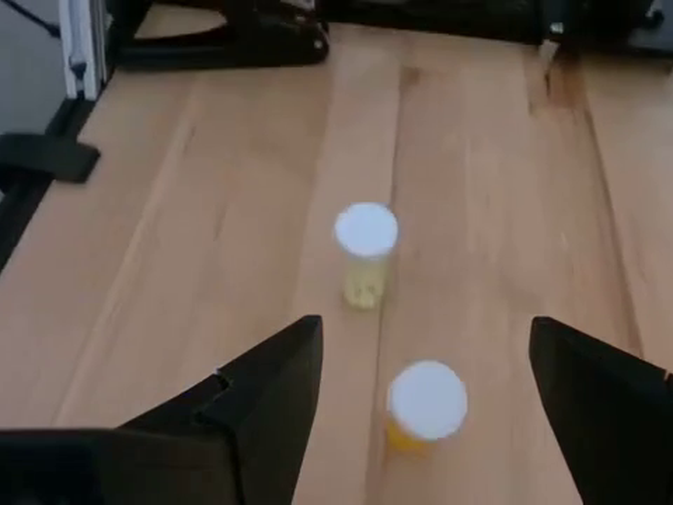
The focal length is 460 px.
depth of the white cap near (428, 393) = 16 cm.
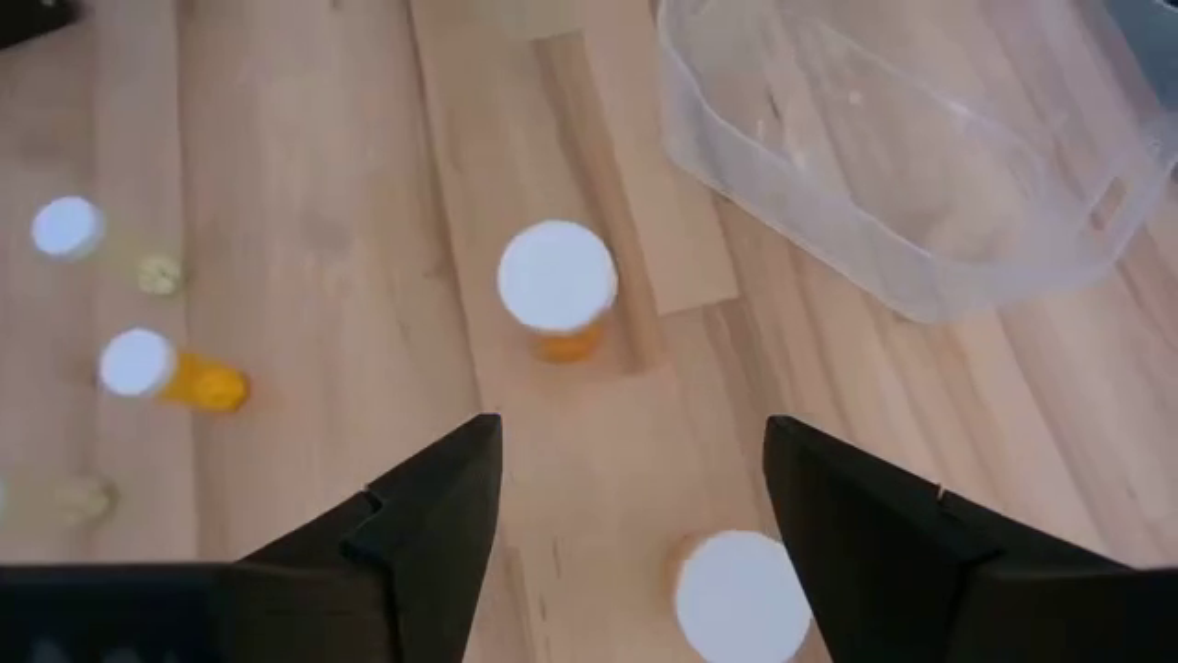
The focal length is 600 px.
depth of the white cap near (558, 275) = 23 cm.
